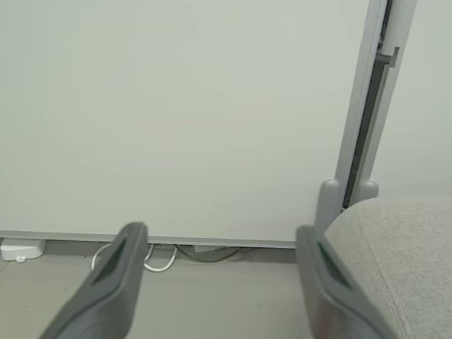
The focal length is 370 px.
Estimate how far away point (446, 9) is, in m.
0.599
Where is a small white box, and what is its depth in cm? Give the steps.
Pixel: (17, 250)
Edge pixels: (0, 249), (43, 251)
Size in pixels = sqrt((43 - 0)^2 + (251 - 249)^2) = 43 px
Actual size ≈ 9.9 cm
Depth = focal length * actual size / size in pixels = 370 * 9.9 / 43 = 85.2 cm
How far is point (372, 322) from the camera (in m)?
0.074
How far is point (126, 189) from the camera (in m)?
0.799
